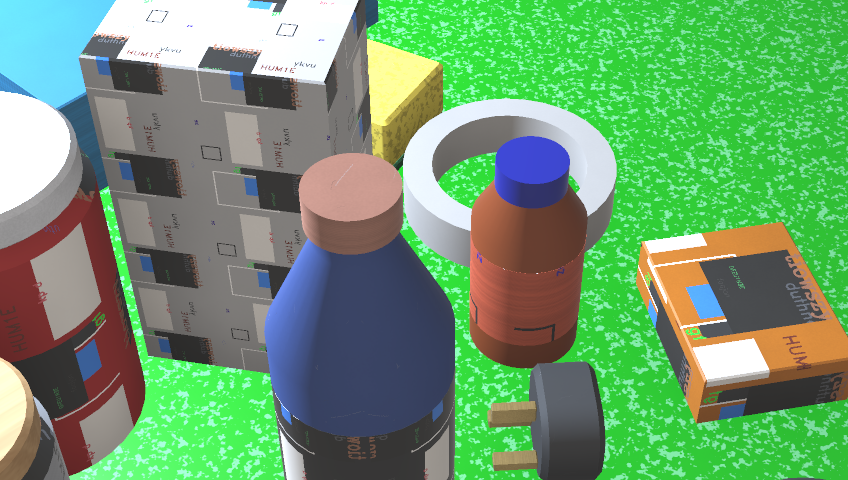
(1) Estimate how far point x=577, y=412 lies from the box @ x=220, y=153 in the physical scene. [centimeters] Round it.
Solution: Approx. 17 cm
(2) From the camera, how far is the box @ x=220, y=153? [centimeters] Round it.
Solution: Approx. 50 cm
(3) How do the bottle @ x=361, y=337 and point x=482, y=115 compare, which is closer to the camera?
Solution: The bottle @ x=361, y=337
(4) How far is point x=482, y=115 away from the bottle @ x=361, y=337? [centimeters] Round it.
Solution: Approx. 30 cm
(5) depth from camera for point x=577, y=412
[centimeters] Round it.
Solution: Approx. 51 cm
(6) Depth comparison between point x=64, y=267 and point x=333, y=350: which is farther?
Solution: Point x=64, y=267
